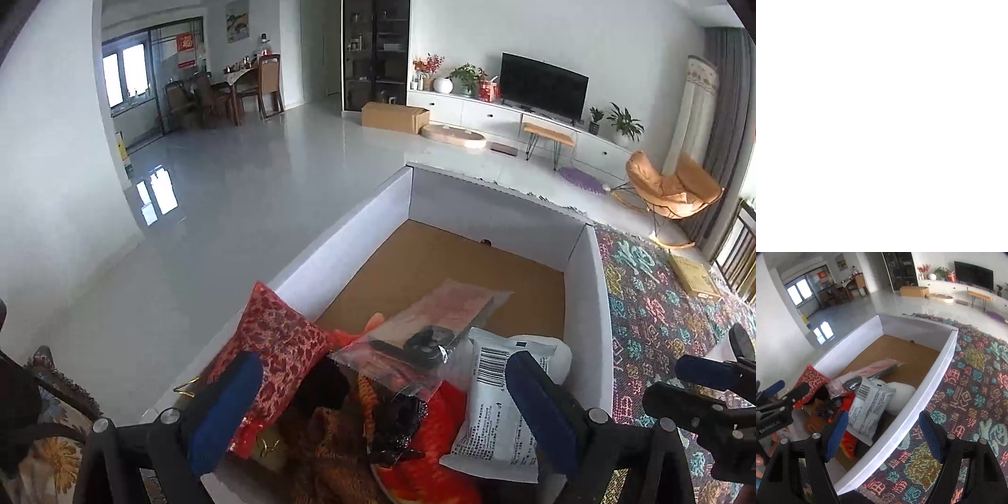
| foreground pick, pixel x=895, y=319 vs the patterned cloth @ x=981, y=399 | the patterned cloth @ x=981, y=399 |
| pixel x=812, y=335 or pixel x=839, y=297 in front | pixel x=812, y=335 |
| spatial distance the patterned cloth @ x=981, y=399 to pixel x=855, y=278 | 4.19 m |
